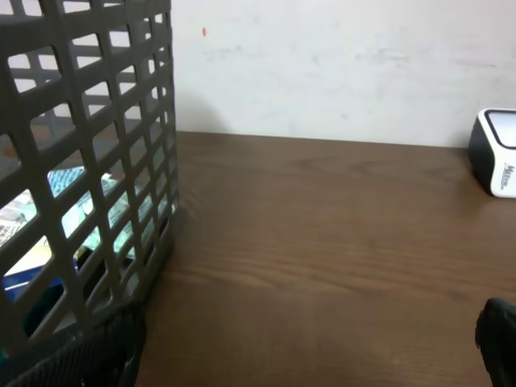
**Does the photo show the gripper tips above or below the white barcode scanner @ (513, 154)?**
The gripper tips appear below the white barcode scanner @ (513, 154) in the photo.

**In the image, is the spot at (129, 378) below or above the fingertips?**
In the image, the spot at (129, 378) is below the fingertips.

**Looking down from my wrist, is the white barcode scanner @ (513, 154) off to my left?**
No

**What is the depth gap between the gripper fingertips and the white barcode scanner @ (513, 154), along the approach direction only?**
34.4 cm or so.

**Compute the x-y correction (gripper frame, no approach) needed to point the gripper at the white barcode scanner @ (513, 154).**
Shift 25.7 cm to the right and 7.5 cm down.

